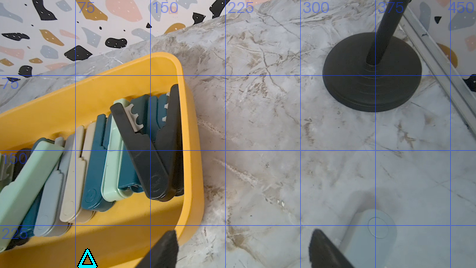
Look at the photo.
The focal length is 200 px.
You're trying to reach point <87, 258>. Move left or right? I'm going with left.
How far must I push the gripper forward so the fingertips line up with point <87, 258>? It's 97 mm.
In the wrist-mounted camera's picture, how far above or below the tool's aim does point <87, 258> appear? Roughly 171 mm down.
